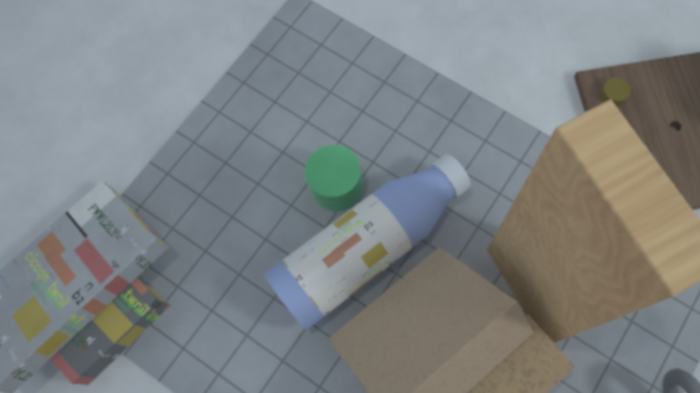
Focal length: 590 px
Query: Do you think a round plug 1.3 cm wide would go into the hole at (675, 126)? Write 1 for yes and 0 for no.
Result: 0
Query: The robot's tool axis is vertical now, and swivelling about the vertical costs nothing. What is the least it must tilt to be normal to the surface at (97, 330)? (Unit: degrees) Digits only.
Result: 0
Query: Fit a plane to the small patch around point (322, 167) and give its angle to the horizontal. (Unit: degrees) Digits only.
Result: 0
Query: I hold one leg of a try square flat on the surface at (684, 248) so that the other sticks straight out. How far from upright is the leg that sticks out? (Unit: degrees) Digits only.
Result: 0
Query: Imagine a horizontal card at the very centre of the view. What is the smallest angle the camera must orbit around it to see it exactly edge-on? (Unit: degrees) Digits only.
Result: 70
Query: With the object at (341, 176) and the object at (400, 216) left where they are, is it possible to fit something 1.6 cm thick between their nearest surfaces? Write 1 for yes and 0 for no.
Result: 0
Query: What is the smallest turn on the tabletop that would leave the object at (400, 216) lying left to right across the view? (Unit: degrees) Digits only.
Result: 37
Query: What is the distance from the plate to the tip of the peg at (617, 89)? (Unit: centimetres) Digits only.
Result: 1.0
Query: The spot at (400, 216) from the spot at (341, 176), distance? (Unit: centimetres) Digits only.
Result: 5.4
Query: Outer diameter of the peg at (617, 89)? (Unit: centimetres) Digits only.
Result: 2.0
